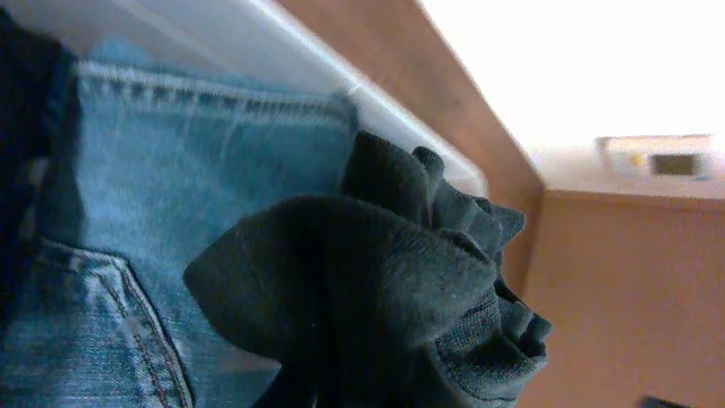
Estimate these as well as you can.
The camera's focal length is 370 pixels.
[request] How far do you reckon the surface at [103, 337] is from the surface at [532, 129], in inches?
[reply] 24.3 in
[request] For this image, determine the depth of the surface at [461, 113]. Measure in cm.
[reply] 50.5 cm
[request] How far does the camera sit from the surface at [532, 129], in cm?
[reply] 59.4 cm
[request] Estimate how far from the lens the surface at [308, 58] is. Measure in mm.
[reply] 152 mm
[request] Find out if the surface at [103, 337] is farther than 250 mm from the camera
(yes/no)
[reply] No
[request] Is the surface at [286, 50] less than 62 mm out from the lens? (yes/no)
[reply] No
